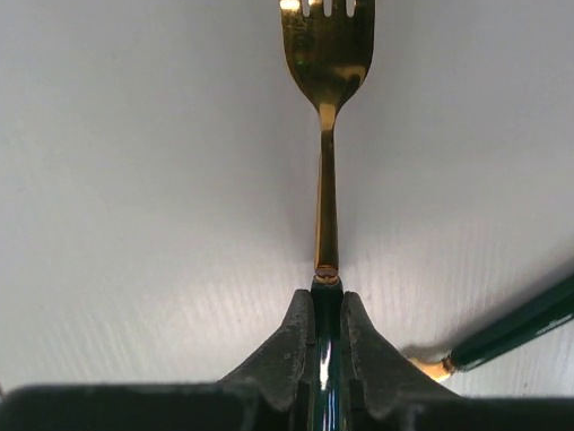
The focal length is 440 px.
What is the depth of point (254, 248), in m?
0.158
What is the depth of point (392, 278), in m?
0.164
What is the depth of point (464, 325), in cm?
17.4
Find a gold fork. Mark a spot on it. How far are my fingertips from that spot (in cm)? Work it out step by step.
Where the fingertips would meet: at (329, 298), depth ~ 14.9 cm
Gold fork: at (329, 50), depth ~ 11.7 cm
Forward = object depth - fingertip depth = 11.7 - 14.9 = -3.2 cm
Right of the fingertips ~ 0.0 cm
Down from the fingertips ~ -7.0 cm
Straight-line distance = sqrt(forward**2 + right**2 + down**2) = sqrt((-3.2)**2 + 0.0**2 + (-7.0)**2) = 7.7 cm
